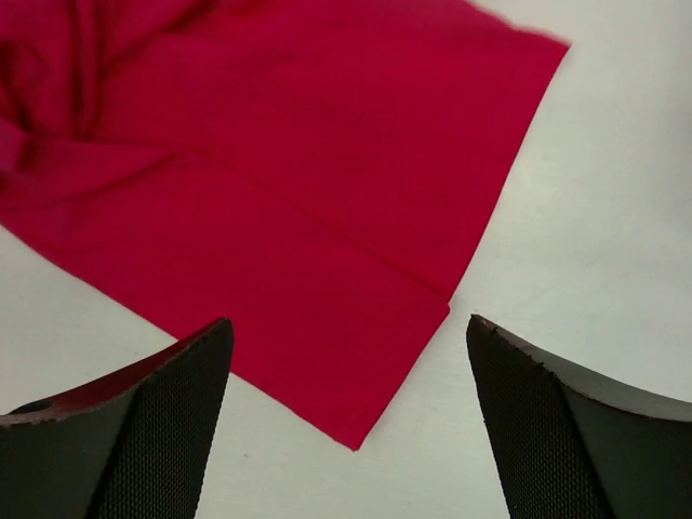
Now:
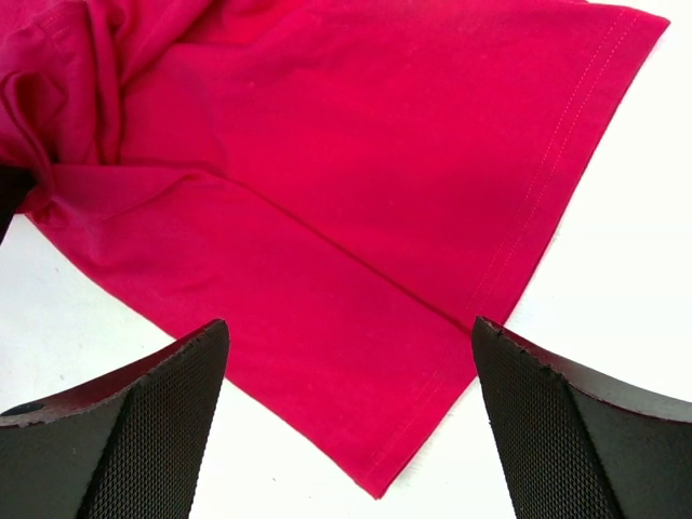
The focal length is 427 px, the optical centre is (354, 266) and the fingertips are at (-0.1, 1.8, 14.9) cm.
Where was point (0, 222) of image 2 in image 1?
out of view
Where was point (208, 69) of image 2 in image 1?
[195, 57]
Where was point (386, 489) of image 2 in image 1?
[363, 440]
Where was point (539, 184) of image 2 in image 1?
[482, 170]
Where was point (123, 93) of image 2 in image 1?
[102, 75]
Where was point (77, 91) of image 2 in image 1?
[56, 66]
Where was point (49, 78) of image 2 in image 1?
[30, 50]
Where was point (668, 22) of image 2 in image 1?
[570, 44]
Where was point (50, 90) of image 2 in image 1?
[28, 62]
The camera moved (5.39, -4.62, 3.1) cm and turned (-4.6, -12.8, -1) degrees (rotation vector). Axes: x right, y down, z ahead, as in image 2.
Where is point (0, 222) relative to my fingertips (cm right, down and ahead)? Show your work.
In image 1: out of view, so can't triangulate
Estimated depth ≈ 27.0 cm
Right of the camera ≈ -22.8 cm
Down from the camera ≈ -2.8 cm
Offset = (right, down, depth) - fingertips = (-22.8, -2.8, 27.0) - (-0.1, 1.8, 14.9) = (-22.7, -4.6, 12.1) cm
Between the fingers? no
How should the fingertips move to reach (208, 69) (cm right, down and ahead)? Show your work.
In image 1: (195, 57)
Lens distortion: small
With the camera's turn undone = (195, 57) rotated by (4.6, 12.8, 1) degrees = (296, 24)
Parallax in x = 296 - 208 = 88 px
Pixels from centre = 296 - 354 = -58 px
Depth = (focal length × move right - pixels from centre × move ahead) / parallax = (427 × 5.39 - (-58) × 3.1) / 88 = (2301.53 - (-179.8)) / 88 = 2481.33 / 88 = 28.2 cm
Right of the camera ≈ -9.8 cm
Down from the camera ≈ -13.1 cm
Offset = (right, down, depth) - fingertips = (-9.8, -13.1, 28.2) - (-0.1, 1.8, 14.9) = (-9.7, -14.9, 13.3) cm
Between the fingers? no
